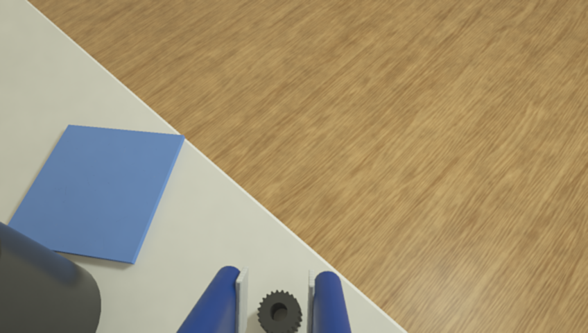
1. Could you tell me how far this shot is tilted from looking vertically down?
approx. 33°
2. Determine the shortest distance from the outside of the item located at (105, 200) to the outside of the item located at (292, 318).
approx. 91 millimeters
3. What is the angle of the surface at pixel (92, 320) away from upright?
approx. 0°
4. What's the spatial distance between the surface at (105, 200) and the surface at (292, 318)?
approx. 159 millimeters
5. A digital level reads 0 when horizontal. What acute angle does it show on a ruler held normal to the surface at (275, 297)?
approx. 90°
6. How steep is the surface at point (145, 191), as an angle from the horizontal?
approx. 0°
